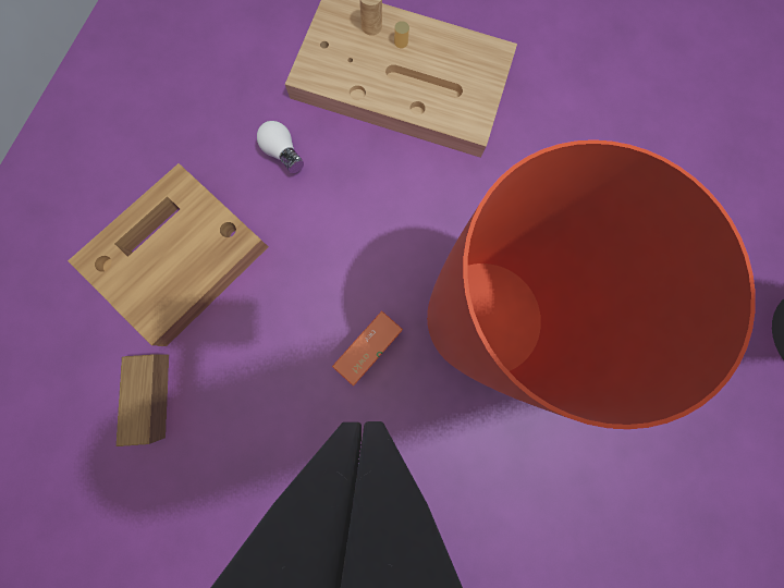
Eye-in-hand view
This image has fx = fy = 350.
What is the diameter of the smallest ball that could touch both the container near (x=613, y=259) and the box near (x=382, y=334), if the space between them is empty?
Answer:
2 cm
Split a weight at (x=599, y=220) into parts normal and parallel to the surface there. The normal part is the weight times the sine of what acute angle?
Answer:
2°
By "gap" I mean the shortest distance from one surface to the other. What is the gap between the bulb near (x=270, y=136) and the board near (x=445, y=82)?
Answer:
4 cm
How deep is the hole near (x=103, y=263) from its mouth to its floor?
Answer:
1 cm
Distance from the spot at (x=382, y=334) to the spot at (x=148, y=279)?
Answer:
21 cm
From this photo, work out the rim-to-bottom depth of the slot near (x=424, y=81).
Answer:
1 cm
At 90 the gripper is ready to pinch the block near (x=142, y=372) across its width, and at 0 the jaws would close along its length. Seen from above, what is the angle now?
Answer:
87°
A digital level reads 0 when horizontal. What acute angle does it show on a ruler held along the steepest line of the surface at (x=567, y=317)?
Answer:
86°
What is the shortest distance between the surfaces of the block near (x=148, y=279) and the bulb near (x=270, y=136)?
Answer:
6 cm
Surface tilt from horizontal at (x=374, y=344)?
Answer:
0°
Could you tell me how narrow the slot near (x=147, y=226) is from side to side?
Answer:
2 cm
